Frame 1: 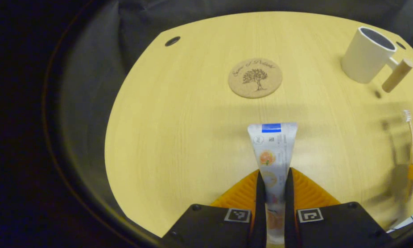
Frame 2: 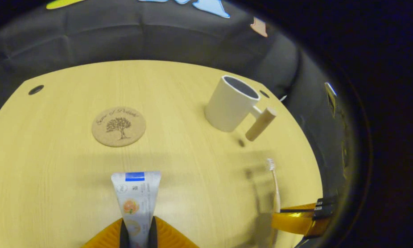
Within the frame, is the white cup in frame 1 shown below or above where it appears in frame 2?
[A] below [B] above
B
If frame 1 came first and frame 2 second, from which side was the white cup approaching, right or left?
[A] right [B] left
A
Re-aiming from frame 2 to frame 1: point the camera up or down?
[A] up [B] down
B
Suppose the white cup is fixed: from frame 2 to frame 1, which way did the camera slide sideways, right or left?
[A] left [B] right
A
